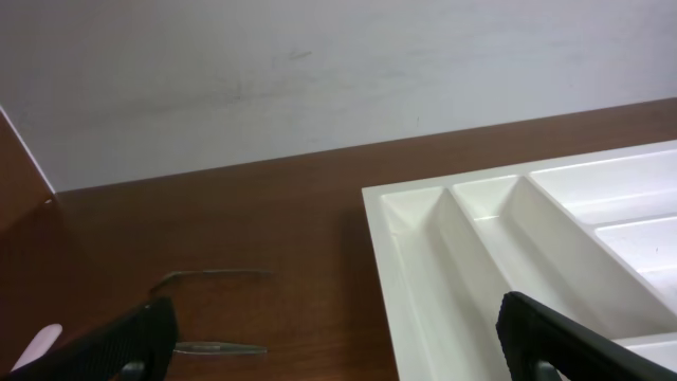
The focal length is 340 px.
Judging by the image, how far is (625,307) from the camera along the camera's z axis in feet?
0.833

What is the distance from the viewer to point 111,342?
70 mm

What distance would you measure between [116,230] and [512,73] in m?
0.671

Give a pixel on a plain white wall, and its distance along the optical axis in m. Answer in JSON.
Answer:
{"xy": [316, 73], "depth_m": 0.561}

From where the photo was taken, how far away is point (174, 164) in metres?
0.627

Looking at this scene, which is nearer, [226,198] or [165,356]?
[165,356]

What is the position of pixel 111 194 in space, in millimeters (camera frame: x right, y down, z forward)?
(-408, 5, 607)

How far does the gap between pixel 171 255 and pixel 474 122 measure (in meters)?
0.526

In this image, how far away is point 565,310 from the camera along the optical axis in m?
0.289

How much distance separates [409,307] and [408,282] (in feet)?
0.302

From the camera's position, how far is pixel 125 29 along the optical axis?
0.519m

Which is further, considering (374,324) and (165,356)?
(374,324)

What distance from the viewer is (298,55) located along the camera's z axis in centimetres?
54.7

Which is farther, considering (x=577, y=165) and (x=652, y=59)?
(x=652, y=59)

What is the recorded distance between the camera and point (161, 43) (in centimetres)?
53.0

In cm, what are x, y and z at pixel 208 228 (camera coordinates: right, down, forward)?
(-18.0, 5.0, 46.9)

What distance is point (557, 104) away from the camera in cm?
60.1

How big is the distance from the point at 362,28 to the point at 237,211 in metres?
0.338
